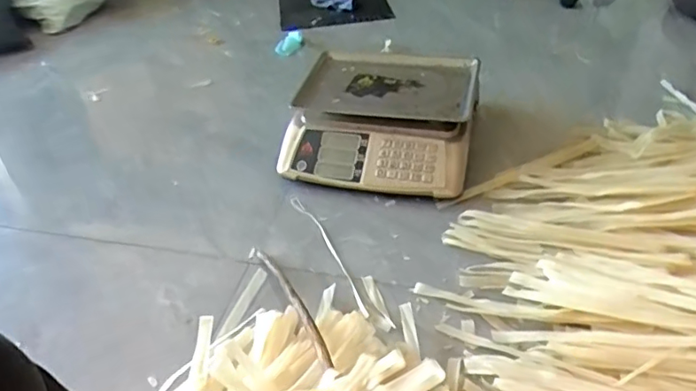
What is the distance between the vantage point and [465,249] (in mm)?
883

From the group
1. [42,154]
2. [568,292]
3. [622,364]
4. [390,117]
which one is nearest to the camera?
[622,364]

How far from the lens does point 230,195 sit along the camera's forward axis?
3.442 feet

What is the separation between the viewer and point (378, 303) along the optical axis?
0.81 m

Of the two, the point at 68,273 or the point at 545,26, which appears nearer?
the point at 68,273

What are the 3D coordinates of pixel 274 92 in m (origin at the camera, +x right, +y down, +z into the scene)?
(-0.192, -0.268, 1.441)

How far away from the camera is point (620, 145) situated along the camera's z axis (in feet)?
3.32

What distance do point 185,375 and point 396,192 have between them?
46.7cm

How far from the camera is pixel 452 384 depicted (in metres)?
0.69

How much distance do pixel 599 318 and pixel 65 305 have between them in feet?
2.53

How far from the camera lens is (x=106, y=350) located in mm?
815

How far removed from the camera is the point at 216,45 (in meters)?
1.53

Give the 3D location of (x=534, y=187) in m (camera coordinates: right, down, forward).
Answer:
(0.319, -0.014, 0.951)

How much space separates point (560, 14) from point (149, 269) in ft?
4.44

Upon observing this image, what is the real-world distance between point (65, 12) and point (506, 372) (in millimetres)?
1651

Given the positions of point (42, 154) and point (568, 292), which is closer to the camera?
point (568, 292)

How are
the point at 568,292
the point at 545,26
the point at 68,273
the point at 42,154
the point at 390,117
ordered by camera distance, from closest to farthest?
the point at 568,292 < the point at 68,273 < the point at 390,117 < the point at 42,154 < the point at 545,26

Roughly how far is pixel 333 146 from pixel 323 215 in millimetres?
131

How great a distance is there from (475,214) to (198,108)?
76.0 cm

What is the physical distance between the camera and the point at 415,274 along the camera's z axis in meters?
0.85

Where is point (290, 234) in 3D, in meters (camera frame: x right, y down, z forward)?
(-0.097, 0.066, 0.930)

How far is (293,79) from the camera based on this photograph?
4.878ft

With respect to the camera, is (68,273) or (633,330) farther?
(68,273)
